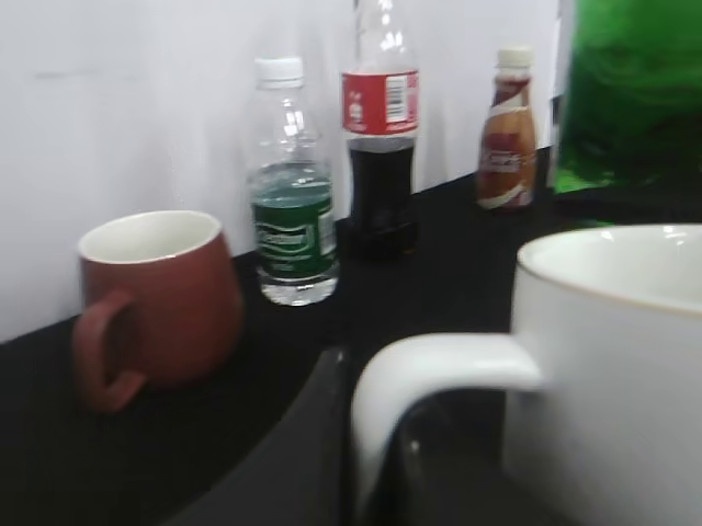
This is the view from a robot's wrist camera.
Q: Is pixel 210,90 more than 500 mm from where the picture was taken? (yes/no)
A: no
Q: If you measured straight from pixel 516,79 to the small brown drink bottle at 507,132 with a ruler, what would you get?
A: 24 mm
Q: Distance of pixel 15,86 from the lens?
A: About 192 mm from the camera.
Q: What is the distance between the camera and the small brown drink bottle at 507,132?
A: About 257 mm from the camera.
Q: Does the camera see pixel 516,79 from a shorter distance than pixel 427,107? (yes/no)
A: yes
